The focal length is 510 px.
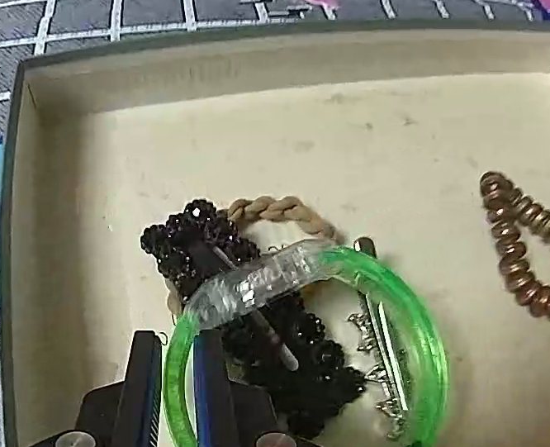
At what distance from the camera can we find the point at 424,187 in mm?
200

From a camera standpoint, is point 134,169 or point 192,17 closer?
point 134,169

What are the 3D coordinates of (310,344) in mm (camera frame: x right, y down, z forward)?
(11, 35, 146)

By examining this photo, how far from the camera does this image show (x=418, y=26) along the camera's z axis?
0.720ft

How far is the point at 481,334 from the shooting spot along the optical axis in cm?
16.6

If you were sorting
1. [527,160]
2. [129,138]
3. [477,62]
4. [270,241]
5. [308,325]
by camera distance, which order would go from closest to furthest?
[308,325] → [270,241] → [129,138] → [527,160] → [477,62]

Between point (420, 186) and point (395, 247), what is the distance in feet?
0.109

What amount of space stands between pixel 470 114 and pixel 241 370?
0.167 m

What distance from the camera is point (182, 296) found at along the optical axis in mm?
147

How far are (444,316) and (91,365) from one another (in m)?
0.117

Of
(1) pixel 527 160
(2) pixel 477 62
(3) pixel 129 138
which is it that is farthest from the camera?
(2) pixel 477 62

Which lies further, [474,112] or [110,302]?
[474,112]

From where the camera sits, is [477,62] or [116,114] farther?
[477,62]

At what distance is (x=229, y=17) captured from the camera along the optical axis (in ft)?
0.844

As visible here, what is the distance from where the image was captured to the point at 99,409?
0.086m

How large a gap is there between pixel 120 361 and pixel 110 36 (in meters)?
0.171

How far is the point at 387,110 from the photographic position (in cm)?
22.5

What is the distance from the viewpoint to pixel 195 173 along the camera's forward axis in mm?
190

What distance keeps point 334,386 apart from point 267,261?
0.141 ft

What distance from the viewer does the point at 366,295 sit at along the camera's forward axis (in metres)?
0.157

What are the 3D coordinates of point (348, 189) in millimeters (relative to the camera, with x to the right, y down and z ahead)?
(29, -13, 195)

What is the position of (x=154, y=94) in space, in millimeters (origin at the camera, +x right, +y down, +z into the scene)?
(-50, -54, 204)
